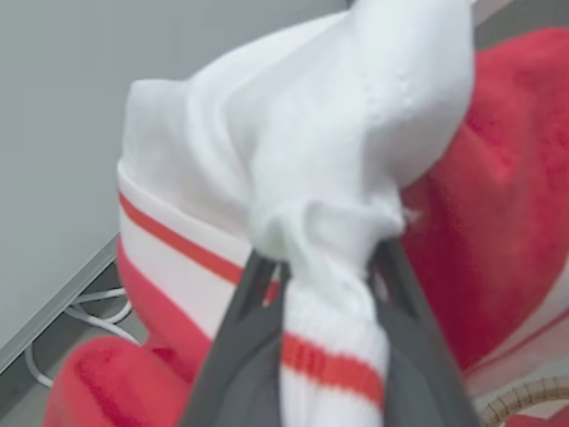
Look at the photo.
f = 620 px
From where the picture was taken, point [273, 15] is about 0.64 metres away.
The estimated depth of point [63, 33] from the camera is 0.50 metres.
Point [6, 280] appears at a camera distance of 0.55 metres.
The real-world distance between point [205, 43] and point [55, 186] is approximately 0.19 metres.
The distance between the lens and point [55, 186] is 0.55 metres.
Point [56, 50] lies at roughly 0.50 metres from the camera.
The distance from the camera to point [6, 180] is 0.52 metres.
The distance between the lens and point [205, 43] is 0.60 metres.
